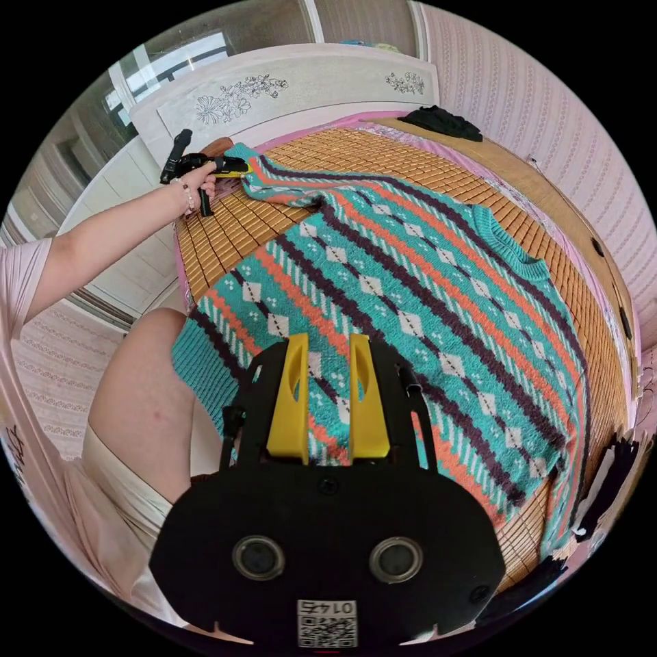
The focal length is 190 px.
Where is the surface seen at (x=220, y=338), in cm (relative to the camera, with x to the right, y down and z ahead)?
(-18.6, 0.5, 29.9)

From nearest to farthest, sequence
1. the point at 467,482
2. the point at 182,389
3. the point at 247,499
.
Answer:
1. the point at 247,499
2. the point at 467,482
3. the point at 182,389

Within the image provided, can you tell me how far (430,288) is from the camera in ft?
0.954

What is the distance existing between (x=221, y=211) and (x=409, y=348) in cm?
64.5

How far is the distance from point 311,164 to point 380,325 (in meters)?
0.638

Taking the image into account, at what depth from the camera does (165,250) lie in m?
1.030

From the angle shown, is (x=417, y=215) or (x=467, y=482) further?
(x=417, y=215)

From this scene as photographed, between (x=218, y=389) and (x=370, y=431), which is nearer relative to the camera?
(x=370, y=431)

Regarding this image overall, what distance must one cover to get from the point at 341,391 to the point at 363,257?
0.229 meters

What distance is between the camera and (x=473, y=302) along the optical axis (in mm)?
277

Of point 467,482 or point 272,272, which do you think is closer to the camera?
point 467,482

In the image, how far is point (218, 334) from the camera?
30.2cm

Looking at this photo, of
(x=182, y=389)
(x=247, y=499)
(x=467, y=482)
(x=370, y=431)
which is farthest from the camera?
(x=182, y=389)

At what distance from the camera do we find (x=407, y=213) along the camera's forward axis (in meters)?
0.349

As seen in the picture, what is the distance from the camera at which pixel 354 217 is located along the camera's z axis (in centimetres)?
35.4

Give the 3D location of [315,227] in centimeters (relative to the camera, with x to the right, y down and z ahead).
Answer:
(-2.5, -21.7, 34.9)

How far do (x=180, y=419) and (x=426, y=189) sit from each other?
75.9 cm

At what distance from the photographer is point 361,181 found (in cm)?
39.2

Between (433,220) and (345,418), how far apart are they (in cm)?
43.0

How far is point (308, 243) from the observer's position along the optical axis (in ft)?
1.103

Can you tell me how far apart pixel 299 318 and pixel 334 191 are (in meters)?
0.298

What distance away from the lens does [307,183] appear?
17.13 inches

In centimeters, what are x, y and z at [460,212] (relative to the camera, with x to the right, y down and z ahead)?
(31.5, -29.0, 33.0)
